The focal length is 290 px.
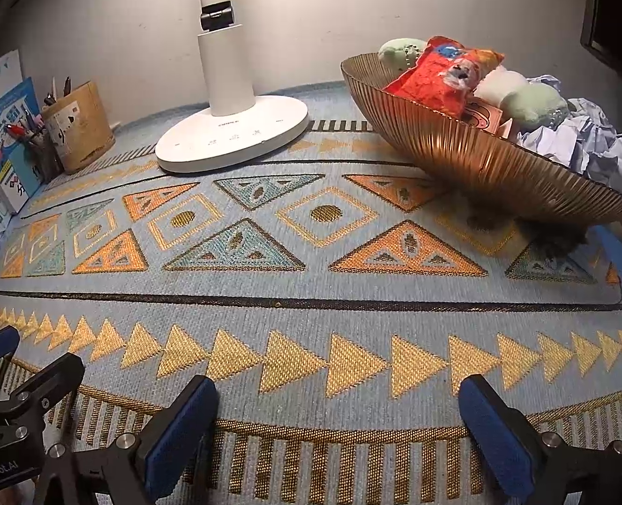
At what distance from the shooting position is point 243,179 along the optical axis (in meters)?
0.215

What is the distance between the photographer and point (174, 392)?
10.9cm

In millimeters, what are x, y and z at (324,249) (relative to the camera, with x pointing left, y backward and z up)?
(-7, -158, 2)

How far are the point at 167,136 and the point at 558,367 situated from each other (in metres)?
0.374

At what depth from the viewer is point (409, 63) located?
0.165 m

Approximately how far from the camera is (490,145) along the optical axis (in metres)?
0.097

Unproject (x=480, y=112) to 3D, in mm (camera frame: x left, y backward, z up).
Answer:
(-99, -140, 91)

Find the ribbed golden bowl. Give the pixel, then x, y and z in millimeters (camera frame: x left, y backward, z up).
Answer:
(487, 160), at (-74, -104, 43)

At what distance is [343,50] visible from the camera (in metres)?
0.284

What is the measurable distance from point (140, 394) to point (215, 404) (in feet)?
0.143

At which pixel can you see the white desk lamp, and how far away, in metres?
(232, 127), 0.252 metres

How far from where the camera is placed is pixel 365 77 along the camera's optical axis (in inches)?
8.79

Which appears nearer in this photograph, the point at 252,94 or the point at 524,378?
the point at 524,378

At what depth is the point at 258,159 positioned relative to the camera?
233 millimetres

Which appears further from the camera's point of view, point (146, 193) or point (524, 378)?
point (146, 193)

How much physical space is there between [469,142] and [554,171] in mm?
39

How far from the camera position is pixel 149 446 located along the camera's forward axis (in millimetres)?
59

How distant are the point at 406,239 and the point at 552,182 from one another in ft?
0.289

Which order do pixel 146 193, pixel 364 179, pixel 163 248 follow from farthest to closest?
1. pixel 146 193
2. pixel 364 179
3. pixel 163 248
